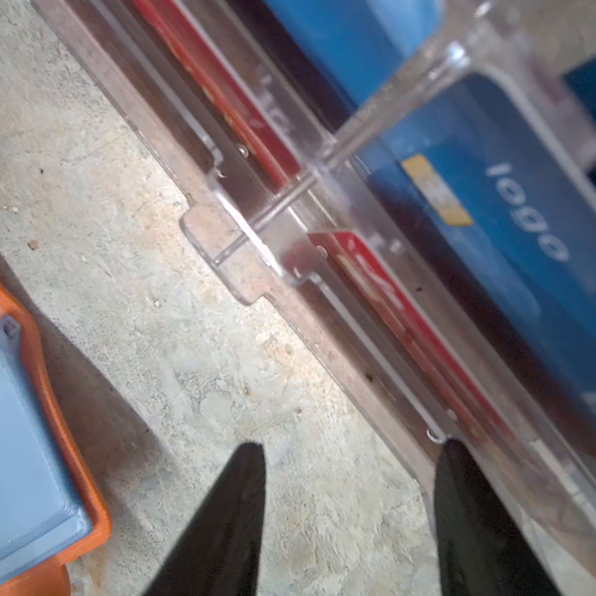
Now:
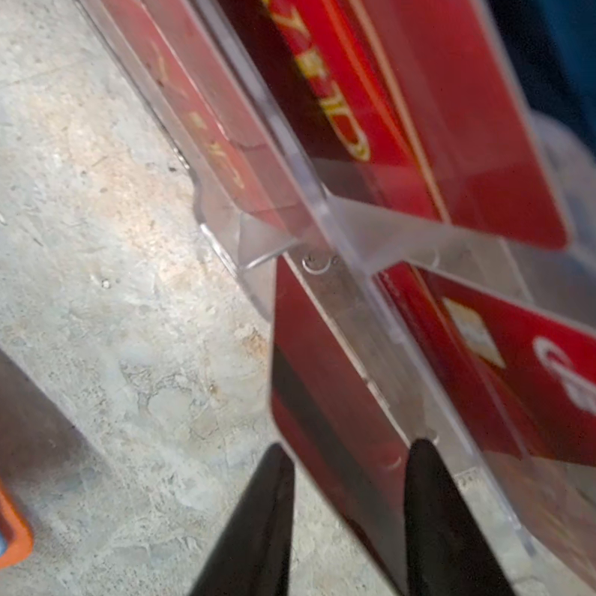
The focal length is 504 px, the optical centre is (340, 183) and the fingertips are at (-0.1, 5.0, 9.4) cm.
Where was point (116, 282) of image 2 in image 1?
[164, 301]
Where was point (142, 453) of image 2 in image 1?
[201, 453]
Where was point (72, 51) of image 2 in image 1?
[116, 128]
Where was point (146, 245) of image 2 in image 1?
[181, 268]
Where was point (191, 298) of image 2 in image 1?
[218, 310]
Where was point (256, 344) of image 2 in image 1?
[274, 347]
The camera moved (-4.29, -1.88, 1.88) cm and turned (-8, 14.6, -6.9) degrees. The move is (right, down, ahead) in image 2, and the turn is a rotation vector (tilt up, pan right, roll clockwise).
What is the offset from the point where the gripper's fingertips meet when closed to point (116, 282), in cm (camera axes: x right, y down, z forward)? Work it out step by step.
Match in image 1: (164, 301)
Lens distortion: small
Without the rotation = (164, 301) rotated by (8, -14.6, 6.9) degrees = (-3, 207)
Parallax in x = -3 − 116 = -119 px
Pixels from centre = -3 − 340 = -343 px
Depth = (focal length × move right − pixels from centre × move ahead) / parallax = (504 × (-4.29) − (-343) × 1.88) / (-119) = (-2162.16 − (-644.84)) / (-119) = -1517.32 / (-119) = 12.8 cm
Right of the camera ≈ -5.7 cm
Down from the camera ≈ 2.3 cm
Offset = (right, down, depth) − fingertips = (-5.7, 2.3, 12.8) − (-0.1, 5.0, 9.4) = (-5.6, -2.7, 3.4) cm
Between the fingers? no
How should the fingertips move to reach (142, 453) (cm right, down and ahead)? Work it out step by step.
Match in image 1: (201, 453)
Lens distortion: small
Without the rotation = (201, 453) rotated by (8, -14.6, 6.9) degrees = (33, 366)
Parallax in x = 33 − 142 = -109 px
Pixels from centre = 33 − 340 = -307 px
Depth = (focal length × move right − pixels from centre × move ahead) / parallax = (504 × (-4.29) − (-307) × 1.88) / (-109) = (-2162.16 − (-577.16)) / (-109) = -1585 / (-109) = 14.5 cm
Right of the camera ≈ -5.7 cm
Down from the camera ≈ 7.2 cm
Offset = (right, down, depth) − fingertips = (-5.7, 7.2, 14.5) − (-0.1, 5.0, 9.4) = (-5.6, 2.2, 5.1) cm
Between the fingers? no
